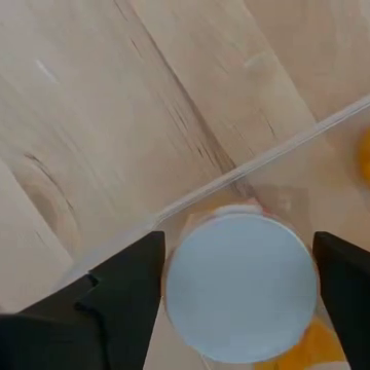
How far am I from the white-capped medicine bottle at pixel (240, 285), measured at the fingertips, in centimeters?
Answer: Around 2.7 cm to the white-capped medicine bottle at pixel (240, 285).
